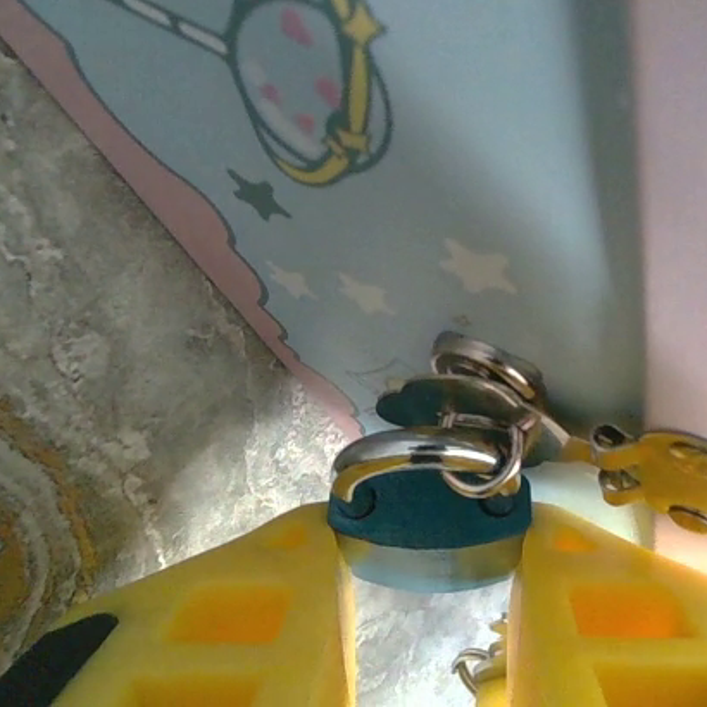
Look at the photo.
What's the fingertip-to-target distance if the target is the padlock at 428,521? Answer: About 0.5in.
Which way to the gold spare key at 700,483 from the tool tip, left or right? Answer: Easy: right.
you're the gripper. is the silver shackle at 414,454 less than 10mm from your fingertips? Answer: No
